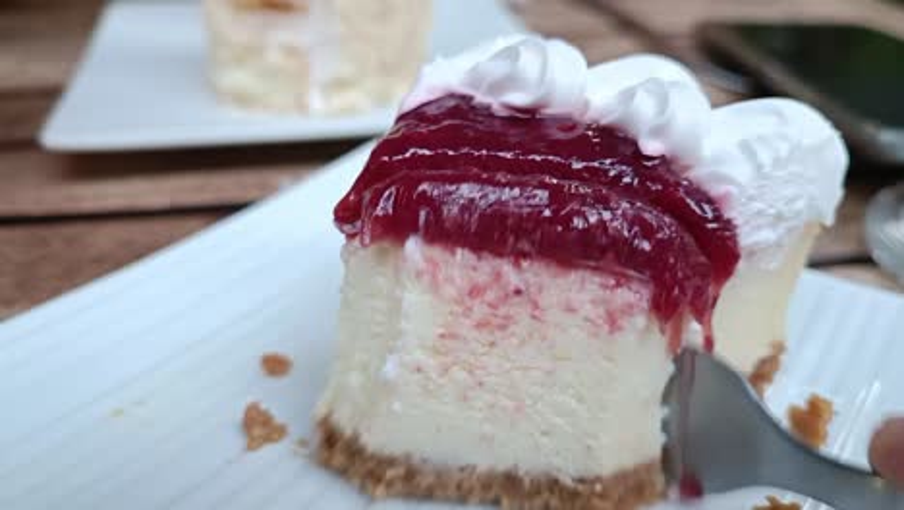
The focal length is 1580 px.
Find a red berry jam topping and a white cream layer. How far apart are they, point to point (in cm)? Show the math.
Red berry jam topping: at (543, 199), depth ≈ 22.1 cm
White cream layer: at (522, 358), depth ≈ 22.7 cm
Offset in the image plane ≈ 2.3 cm
Depth offset = 22.7 - 22.1 = 0.6 cm
Straight-line distance = √(offset in the image plane² + depth offset²) = √(2.3² + 0.6²) = 2.4 cm
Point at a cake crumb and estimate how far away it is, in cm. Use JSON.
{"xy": [812, 420], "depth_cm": 24.7}
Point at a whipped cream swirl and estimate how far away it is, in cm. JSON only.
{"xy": [673, 124], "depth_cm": 23.3}
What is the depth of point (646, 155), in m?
0.23
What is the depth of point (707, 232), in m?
0.23
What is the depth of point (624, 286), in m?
0.22
